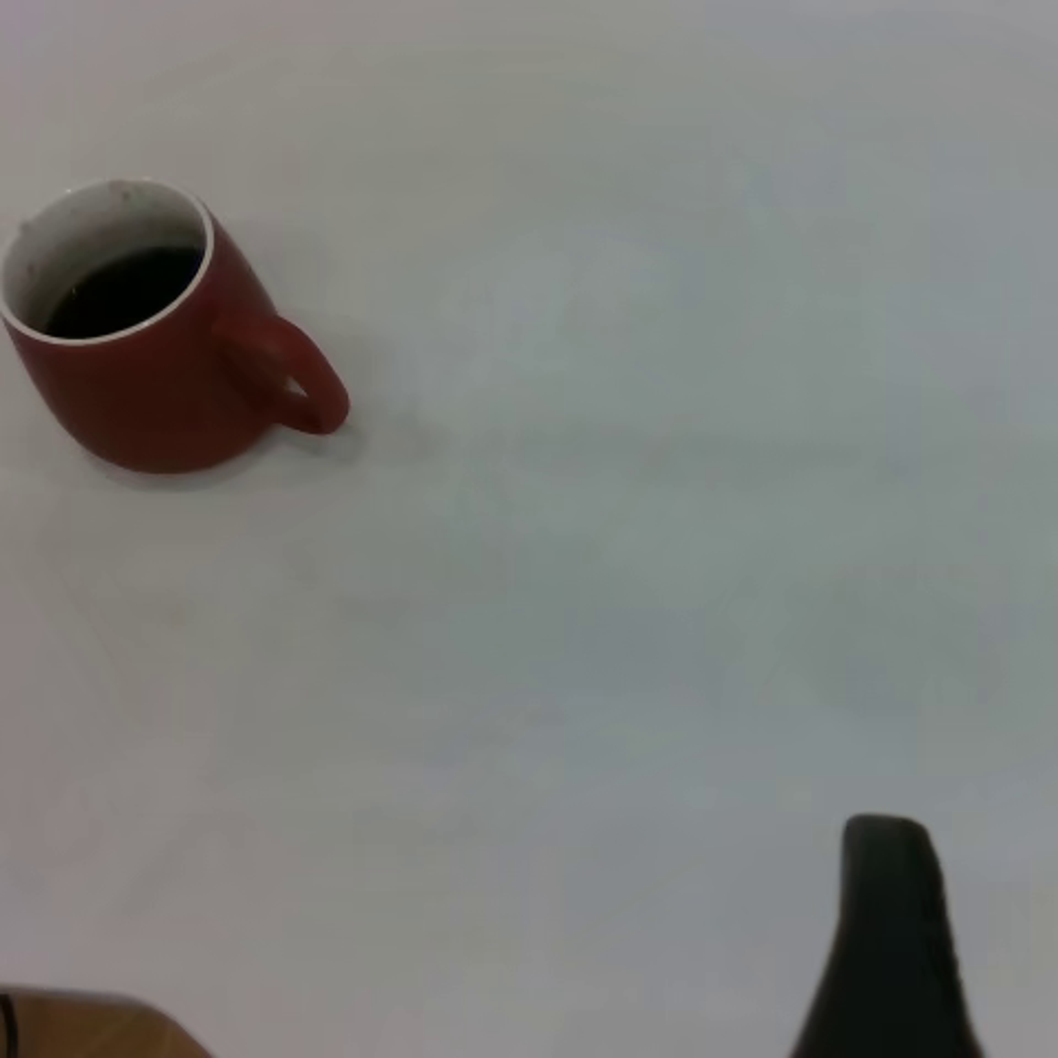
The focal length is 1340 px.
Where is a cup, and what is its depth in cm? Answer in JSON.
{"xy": [144, 375], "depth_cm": 51.1}
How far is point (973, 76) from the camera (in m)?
0.67
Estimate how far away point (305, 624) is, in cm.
52.2
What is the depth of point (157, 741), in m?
0.50
